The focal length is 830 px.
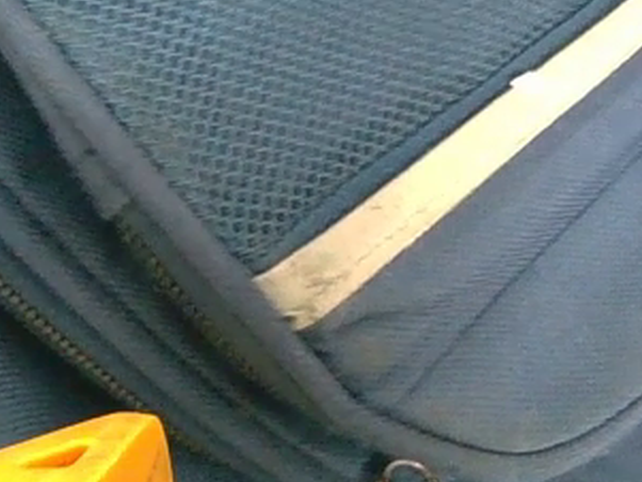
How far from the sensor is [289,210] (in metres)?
0.121

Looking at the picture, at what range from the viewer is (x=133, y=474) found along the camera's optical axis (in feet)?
0.295

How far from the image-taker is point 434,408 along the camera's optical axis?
0.135 metres

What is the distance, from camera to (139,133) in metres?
0.112

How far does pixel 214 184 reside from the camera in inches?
4.57

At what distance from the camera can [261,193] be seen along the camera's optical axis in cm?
11.9

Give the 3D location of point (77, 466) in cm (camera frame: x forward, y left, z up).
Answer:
(8.4, 2.3, -2.1)

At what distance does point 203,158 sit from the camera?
11.5 cm

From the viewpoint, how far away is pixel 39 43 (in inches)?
4.25

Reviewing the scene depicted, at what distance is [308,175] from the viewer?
0.122 metres
